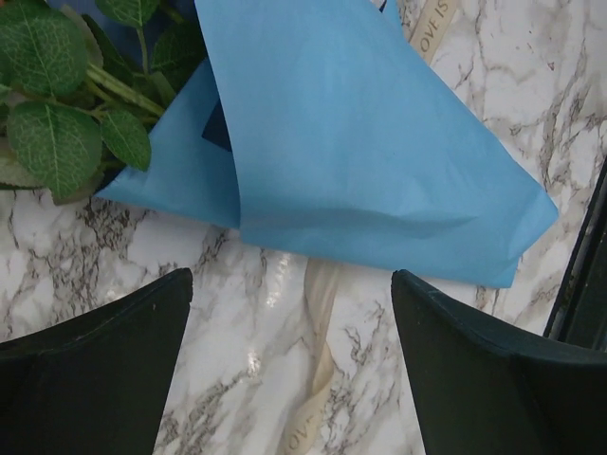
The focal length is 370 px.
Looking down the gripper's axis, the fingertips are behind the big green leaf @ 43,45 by 7.1 centimetres.
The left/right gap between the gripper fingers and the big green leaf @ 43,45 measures 9.9 centimetres to the left.
